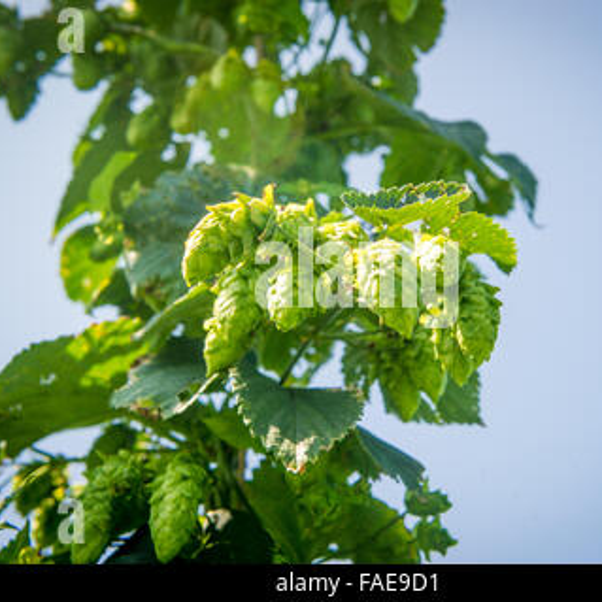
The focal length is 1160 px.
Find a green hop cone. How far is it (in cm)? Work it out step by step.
Location: (110, 504)
Edge pixels: (83, 563), (131, 453)
Size in pixels = √((131 − 83)² + (563 − 453)²) = 120 px
True size ≈ 4.4 cm
Distance from the camera = focal length × true size ÷ size in pixels = 1160 × 4.4 ÷ 120 = 42.5 cm
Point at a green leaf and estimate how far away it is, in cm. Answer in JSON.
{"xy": [59, 385], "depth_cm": 47.6}
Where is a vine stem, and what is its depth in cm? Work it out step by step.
Location: (167, 40)
Edge pixels: (114, 25), (216, 55)
Size in pixels = √((216 − 114)² + (55 − 25)²) = 106 px
True size ≈ 5.1 cm
Distance from the camera = focal length × true size ÷ size in pixels = 1160 × 5.1 ÷ 106 = 55.8 cm
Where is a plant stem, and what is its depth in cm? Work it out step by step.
Location: (306, 344)
Edge pixels: (280, 384), (336, 310)
Size in pixels = √((336 − 280)² + (384 − 310)²) = 93 px
True size ≈ 3.3 cm
Distance from the camera = focal length × true size ÷ size in pixels = 1160 × 3.3 ÷ 93 = 41.2 cm
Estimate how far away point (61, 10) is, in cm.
59.8
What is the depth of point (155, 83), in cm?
57.7
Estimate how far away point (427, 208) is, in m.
0.35
